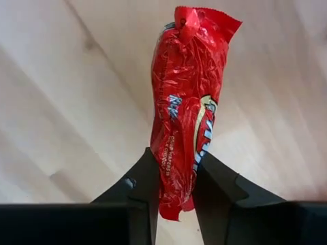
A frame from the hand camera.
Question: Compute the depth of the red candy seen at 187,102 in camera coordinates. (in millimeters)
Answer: 76 millimeters.

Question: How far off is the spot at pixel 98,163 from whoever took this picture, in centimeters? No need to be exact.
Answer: 15 centimeters.

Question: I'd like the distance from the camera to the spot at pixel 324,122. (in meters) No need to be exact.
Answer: 0.12 meters.

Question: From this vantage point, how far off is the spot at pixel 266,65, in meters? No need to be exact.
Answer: 0.11 meters.

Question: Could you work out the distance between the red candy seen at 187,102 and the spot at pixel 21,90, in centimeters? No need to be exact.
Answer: 11 centimeters.

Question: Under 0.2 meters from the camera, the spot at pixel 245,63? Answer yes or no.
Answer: Yes.

